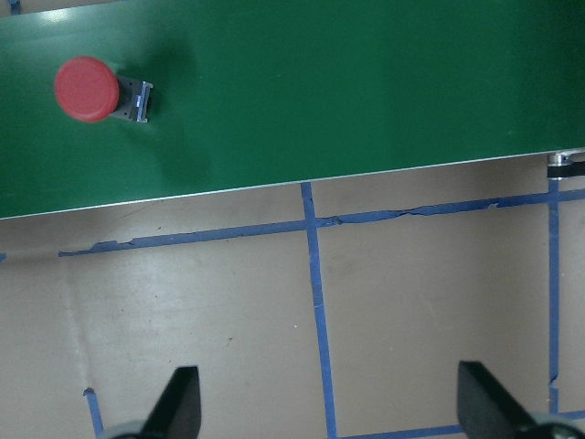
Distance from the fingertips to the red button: 232 mm.
